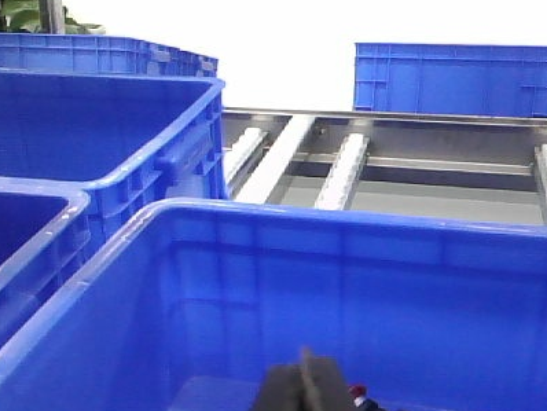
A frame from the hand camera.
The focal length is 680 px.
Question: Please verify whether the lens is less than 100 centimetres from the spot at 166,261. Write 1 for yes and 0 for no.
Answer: 1

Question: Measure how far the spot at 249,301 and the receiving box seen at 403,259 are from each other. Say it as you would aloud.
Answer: twelve centimetres

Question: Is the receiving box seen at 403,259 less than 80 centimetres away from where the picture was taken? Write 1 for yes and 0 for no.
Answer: 1

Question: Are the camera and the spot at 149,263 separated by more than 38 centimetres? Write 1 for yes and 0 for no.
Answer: 1

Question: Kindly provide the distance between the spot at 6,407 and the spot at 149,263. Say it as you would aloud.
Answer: seventeen centimetres

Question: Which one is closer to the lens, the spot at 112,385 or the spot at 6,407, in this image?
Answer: the spot at 6,407

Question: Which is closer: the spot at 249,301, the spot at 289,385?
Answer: the spot at 289,385

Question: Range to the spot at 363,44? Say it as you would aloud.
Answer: one hundred forty-seven centimetres

